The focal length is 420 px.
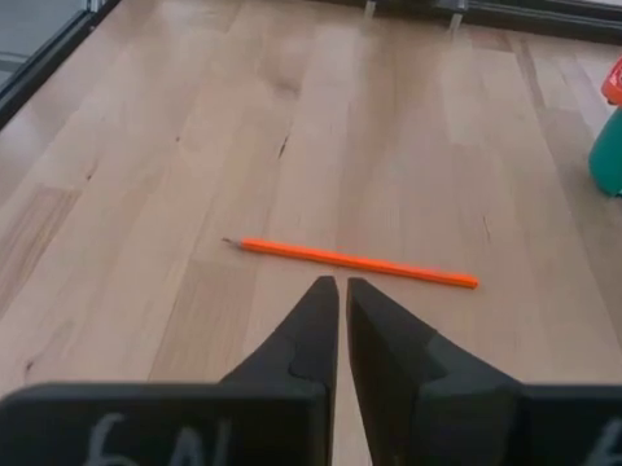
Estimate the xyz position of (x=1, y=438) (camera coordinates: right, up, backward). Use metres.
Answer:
(-0.027, -0.018, -0.036)

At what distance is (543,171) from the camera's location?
0.370 m

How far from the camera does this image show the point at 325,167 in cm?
34.8

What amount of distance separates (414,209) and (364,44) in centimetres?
25.2

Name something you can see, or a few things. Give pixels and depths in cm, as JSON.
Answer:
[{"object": "loose pencil", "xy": [358, 264], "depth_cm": 28.7}]

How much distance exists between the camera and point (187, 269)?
27.5 cm

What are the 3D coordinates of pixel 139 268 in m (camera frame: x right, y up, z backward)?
(-0.111, -0.023, -0.272)

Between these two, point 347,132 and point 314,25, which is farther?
point 314,25

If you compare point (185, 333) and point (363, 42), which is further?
point (363, 42)

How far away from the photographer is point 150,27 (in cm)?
46.6

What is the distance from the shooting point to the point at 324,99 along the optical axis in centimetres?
40.9

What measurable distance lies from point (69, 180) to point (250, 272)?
0.525 ft

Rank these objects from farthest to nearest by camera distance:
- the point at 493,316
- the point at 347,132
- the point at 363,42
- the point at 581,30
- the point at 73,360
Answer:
the point at 581,30
the point at 363,42
the point at 347,132
the point at 493,316
the point at 73,360

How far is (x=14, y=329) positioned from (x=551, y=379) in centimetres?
31.4

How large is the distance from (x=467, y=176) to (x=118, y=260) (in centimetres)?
27.8

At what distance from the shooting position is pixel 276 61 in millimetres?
444

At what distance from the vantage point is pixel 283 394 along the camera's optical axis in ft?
0.117

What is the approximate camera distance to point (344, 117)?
1.287 feet
